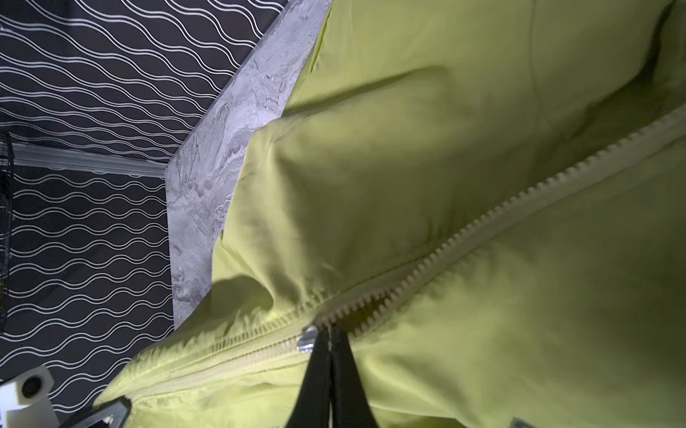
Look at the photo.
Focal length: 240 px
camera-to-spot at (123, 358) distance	60.7 centimetres
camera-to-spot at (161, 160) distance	74.9 centimetres
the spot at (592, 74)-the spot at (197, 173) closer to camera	the spot at (592, 74)
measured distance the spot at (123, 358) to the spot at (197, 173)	48.6 centimetres
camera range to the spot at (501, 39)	12.9 centimetres
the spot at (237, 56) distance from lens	45.6 centimetres
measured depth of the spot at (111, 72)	44.9 centimetres
